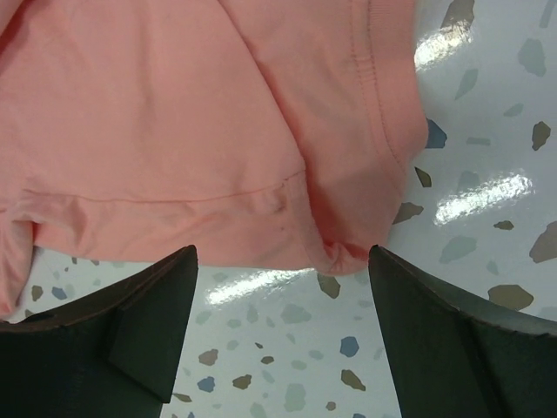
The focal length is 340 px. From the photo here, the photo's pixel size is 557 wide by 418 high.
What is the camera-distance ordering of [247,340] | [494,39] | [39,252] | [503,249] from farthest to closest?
1. [39,252]
2. [247,340]
3. [503,249]
4. [494,39]

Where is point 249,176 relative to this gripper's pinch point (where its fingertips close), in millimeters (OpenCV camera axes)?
(-20, -41, 56)

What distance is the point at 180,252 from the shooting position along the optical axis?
0.133 metres

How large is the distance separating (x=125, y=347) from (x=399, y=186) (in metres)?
0.148

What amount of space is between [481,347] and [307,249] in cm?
12.5

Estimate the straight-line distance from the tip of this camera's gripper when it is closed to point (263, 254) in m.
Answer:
0.069

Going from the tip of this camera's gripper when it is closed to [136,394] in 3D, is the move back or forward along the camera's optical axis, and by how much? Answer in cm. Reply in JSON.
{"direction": "back", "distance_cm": 6.1}

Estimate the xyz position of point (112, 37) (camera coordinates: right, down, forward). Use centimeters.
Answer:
(-10.5, -10.8, 20.6)

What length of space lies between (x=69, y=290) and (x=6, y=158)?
11.3cm

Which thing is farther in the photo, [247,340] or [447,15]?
[247,340]

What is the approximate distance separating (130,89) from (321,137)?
125 millimetres

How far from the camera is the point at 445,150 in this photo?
0.171 metres

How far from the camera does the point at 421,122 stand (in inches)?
6.62

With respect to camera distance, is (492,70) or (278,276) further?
(278,276)

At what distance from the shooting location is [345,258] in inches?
7.45

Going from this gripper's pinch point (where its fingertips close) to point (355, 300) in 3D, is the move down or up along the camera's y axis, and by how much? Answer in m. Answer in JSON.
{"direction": "down", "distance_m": 0.034}

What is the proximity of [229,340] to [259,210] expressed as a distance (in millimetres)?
103

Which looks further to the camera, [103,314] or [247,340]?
[247,340]

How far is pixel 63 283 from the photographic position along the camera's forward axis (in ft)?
0.917

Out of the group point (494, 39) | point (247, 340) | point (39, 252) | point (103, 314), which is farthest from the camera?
point (39, 252)

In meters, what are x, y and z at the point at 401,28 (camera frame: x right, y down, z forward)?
(0.056, -0.089, 0.162)

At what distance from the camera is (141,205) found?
23.4 centimetres

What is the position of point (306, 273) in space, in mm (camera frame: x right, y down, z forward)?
(13, 36, 213)

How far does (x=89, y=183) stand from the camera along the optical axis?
9.53 inches

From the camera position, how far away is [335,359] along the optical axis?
0.224 metres

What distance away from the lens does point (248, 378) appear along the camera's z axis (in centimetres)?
25.0

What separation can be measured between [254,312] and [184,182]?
3.87 inches
